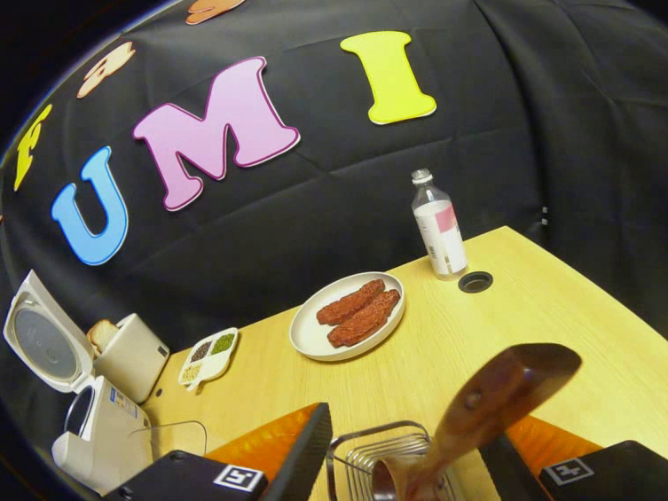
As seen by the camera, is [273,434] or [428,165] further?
[428,165]

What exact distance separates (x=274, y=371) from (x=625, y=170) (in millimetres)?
847

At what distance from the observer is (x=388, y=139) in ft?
1.94

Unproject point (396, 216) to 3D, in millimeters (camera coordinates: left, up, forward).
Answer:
(-142, 91, 654)

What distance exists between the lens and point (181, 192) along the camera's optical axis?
60.8cm

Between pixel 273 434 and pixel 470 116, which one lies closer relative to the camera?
pixel 273 434

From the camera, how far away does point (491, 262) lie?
420 millimetres

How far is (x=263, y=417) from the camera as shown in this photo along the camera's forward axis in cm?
32.6

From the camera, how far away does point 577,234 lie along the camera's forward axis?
0.56 meters

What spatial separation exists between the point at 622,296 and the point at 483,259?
0.50 meters

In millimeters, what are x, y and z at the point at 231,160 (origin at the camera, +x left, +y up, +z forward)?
(243, 234, 595)

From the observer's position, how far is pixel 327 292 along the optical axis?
0.54 meters

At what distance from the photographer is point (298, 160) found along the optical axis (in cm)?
60.3

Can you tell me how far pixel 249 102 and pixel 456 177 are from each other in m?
0.53

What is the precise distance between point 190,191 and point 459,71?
71.5 centimetres

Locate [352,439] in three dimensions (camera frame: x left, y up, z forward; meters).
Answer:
(-0.008, -0.224, 0.240)

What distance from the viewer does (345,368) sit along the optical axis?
355 millimetres

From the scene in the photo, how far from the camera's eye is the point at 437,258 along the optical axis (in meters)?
0.42

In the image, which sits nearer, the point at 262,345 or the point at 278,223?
the point at 262,345

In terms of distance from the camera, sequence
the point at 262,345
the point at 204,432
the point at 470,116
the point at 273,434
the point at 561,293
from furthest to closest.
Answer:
1. the point at 470,116
2. the point at 262,345
3. the point at 204,432
4. the point at 561,293
5. the point at 273,434

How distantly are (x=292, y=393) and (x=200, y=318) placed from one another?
49.1cm

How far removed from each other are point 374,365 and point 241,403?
0.756ft

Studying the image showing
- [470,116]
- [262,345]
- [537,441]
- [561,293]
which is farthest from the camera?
[470,116]
